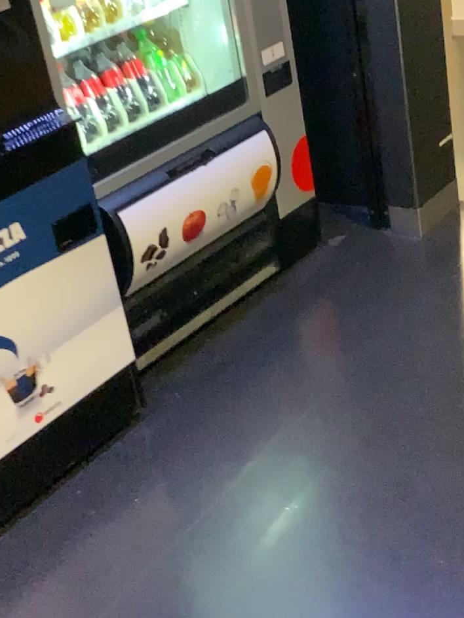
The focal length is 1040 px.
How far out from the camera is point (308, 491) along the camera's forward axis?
219 cm

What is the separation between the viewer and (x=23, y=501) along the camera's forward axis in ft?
7.46

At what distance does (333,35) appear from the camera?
312cm

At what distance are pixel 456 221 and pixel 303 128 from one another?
549mm

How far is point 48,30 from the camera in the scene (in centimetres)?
239

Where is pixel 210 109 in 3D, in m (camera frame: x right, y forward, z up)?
(-0.06, 2.71, 0.53)

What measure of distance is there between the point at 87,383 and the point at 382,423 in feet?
2.19

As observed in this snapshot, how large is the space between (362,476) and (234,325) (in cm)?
80

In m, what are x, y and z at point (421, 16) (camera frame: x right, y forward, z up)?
(0.54, 2.93, 0.84)

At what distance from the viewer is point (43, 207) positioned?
7.10 feet

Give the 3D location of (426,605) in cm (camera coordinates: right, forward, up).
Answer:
(34, 187, -52)

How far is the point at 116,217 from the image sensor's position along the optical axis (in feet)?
7.89

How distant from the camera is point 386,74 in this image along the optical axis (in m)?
2.94

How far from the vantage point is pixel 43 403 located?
224 cm

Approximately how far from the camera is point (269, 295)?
3010 millimetres
